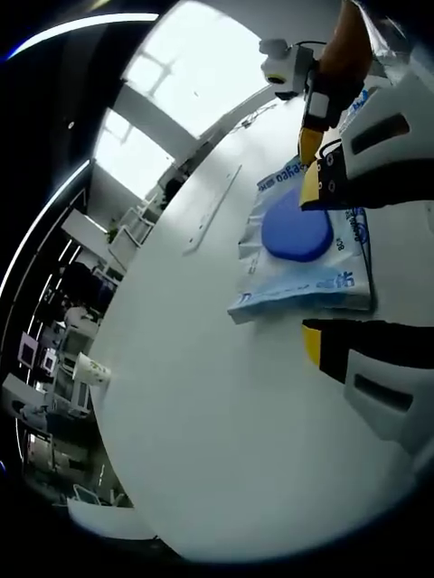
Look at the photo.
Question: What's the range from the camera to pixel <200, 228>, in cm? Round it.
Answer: 38

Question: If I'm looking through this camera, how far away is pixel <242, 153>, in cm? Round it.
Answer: 53

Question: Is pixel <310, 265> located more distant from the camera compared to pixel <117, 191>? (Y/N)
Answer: N

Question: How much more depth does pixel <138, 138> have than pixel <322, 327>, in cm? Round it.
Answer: 250

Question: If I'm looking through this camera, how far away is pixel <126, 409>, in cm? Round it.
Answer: 22

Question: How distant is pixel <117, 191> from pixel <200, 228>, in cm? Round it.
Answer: 481

